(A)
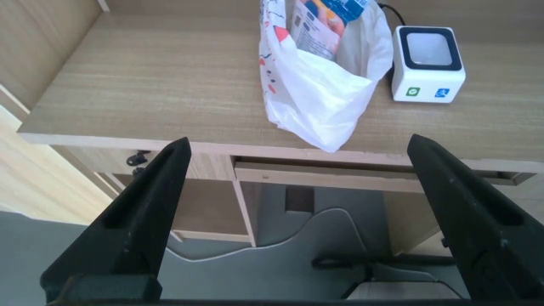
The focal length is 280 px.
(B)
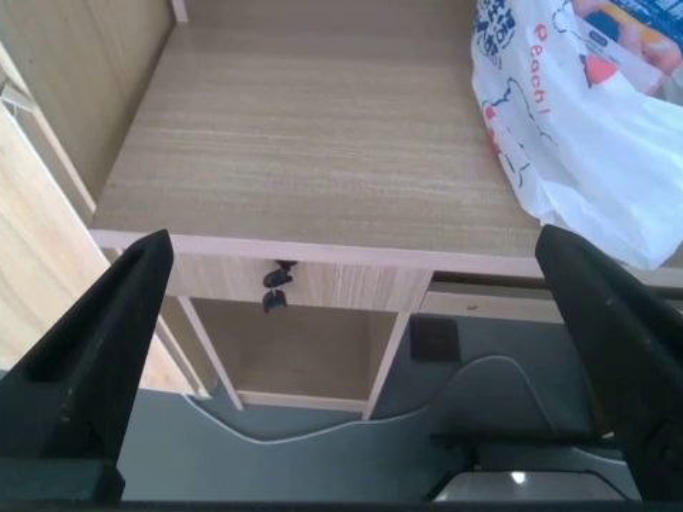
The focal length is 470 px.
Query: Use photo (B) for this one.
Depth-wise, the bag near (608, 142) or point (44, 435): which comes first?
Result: point (44, 435)
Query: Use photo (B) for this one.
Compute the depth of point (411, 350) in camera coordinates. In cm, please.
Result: 109.8
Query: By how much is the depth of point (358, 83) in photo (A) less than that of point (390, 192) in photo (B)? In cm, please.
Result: 12.7
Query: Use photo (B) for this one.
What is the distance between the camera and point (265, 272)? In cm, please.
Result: 45.3
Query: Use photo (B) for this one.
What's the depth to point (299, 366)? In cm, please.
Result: 93.9
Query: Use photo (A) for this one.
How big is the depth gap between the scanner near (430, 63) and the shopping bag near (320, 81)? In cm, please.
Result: 8.8
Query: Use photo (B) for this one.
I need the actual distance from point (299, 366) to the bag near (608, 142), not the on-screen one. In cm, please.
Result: 71.5
